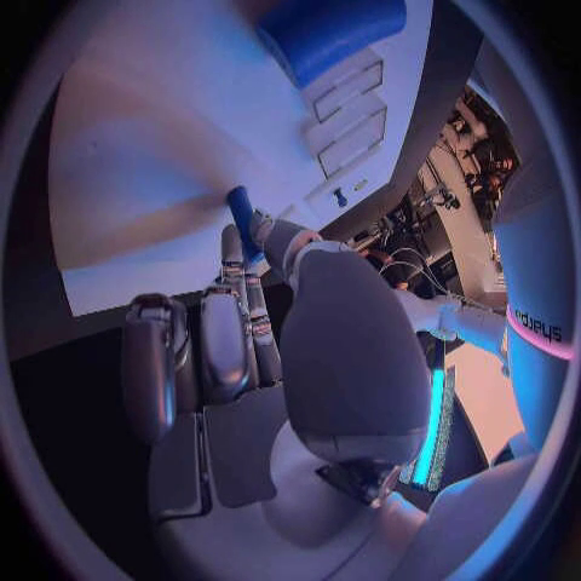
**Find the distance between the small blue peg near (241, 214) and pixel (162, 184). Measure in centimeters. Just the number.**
5.9

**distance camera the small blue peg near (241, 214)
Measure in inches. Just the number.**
4.4

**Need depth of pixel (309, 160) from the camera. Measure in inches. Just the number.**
5.4

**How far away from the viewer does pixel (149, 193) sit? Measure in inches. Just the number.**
3.0

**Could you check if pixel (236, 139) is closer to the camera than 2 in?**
nope

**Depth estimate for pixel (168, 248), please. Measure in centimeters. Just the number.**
13.4

